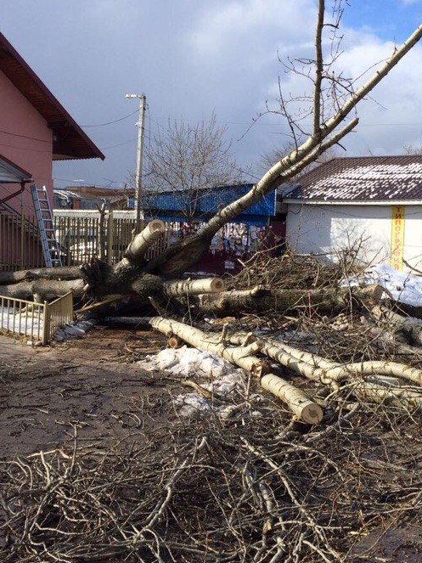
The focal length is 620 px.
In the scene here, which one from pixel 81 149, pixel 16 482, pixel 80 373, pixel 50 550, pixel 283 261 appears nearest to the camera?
pixel 50 550

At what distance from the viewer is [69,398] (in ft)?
22.4

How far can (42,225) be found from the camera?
53.9 ft

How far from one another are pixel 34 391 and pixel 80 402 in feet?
2.35

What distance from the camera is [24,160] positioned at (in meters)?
19.5

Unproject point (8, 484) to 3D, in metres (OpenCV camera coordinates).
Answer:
(-1.47, 1.48, 4.59)

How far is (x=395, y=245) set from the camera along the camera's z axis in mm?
23130

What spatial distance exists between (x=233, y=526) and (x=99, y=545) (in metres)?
0.86

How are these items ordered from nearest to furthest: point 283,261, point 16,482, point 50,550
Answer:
1. point 50,550
2. point 16,482
3. point 283,261

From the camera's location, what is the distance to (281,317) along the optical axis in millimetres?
9423

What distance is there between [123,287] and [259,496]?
676cm

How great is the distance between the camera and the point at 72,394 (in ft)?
22.9

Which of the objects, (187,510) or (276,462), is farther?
(276,462)

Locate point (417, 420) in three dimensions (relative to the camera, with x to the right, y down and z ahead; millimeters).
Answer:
(2017, 1358, 6089)

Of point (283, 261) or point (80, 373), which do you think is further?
point (283, 261)

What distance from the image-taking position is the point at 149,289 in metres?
10.5

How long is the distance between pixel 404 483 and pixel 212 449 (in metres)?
1.50

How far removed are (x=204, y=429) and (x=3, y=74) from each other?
16.7 metres

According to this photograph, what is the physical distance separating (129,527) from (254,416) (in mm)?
2230

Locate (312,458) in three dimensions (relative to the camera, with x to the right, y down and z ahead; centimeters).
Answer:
(84, 147, 520)

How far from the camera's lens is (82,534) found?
3.91 metres

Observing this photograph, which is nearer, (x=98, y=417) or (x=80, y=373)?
(x=98, y=417)

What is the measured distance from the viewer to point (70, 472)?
14.6ft
